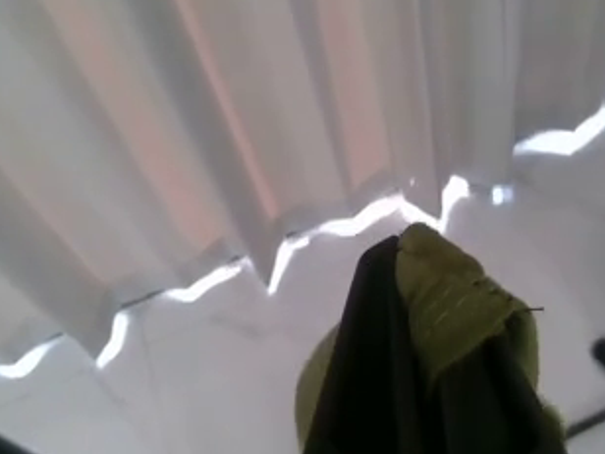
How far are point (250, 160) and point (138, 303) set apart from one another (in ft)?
1.495

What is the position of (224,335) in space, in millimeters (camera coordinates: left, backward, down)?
(162, -1396, 236)

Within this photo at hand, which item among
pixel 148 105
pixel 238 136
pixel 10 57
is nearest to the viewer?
pixel 10 57

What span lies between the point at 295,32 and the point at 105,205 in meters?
0.474

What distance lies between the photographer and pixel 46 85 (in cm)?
100.8

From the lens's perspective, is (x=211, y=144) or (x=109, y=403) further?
(x=109, y=403)

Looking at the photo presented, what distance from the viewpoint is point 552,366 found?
1.187 m

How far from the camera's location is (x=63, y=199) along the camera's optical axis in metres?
1.197

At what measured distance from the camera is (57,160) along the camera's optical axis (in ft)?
3.675

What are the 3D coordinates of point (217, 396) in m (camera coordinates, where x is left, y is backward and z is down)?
(0.170, -1.313, 0.349)

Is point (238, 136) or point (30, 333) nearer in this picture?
point (238, 136)

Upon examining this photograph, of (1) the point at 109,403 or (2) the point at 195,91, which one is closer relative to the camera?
(2) the point at 195,91

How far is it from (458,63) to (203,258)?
0.671 m

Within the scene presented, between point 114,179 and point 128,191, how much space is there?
3.9 centimetres

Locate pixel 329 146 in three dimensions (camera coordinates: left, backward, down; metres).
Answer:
(-0.059, -1.300, -0.159)

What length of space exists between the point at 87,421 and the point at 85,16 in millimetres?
816

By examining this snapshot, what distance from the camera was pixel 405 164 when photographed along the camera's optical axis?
1368mm

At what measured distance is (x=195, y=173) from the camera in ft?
3.941

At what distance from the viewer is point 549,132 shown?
1489mm

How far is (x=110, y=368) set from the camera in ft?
4.619

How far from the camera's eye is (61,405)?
137.8 cm

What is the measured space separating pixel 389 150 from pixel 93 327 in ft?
2.416

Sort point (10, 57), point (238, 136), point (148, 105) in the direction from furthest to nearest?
point (238, 136)
point (148, 105)
point (10, 57)
